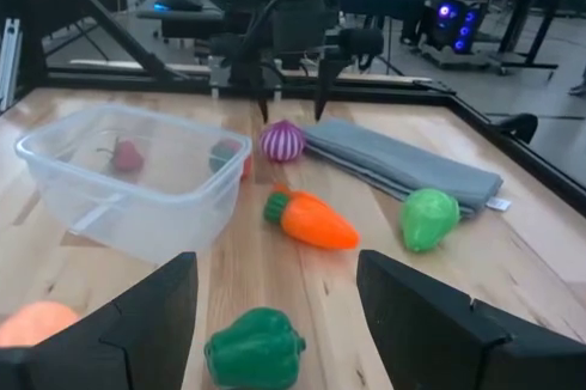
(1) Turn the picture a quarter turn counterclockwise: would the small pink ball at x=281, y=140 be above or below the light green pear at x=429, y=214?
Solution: below
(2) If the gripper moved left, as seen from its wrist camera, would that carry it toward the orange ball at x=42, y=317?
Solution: yes
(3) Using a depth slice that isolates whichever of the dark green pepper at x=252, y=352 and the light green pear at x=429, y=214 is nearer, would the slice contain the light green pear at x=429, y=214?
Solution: no
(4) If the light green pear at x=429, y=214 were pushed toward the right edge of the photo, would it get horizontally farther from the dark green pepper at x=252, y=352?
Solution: yes
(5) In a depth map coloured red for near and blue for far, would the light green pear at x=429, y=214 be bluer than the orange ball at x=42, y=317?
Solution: yes
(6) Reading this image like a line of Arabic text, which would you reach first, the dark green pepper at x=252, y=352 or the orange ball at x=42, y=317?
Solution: the dark green pepper
